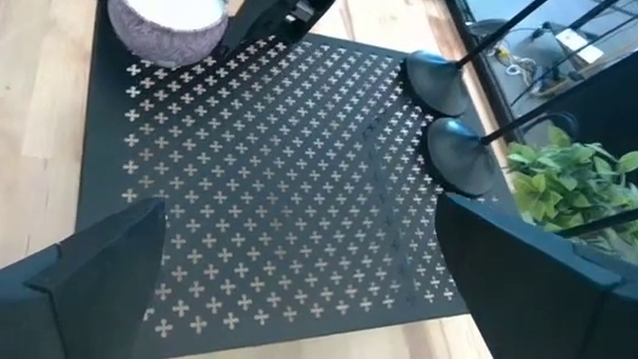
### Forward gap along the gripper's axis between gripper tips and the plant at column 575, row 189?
25.2 centimeters

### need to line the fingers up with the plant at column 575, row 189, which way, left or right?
right

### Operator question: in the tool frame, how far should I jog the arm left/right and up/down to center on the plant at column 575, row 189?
29.4 centimeters right / 12.4 centimeters down

